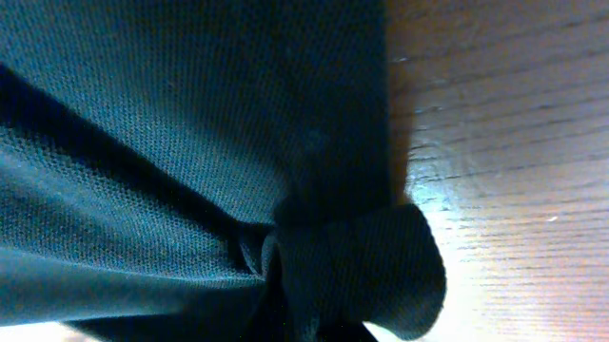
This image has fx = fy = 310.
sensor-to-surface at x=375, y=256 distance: 7 cm
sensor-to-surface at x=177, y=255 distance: 9 cm
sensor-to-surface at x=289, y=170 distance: 7 cm
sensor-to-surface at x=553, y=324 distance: 11 cm
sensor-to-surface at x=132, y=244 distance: 9 cm
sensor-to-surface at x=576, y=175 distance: 6 cm
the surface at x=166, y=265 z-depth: 9 cm
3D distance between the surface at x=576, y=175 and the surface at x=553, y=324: 9 cm
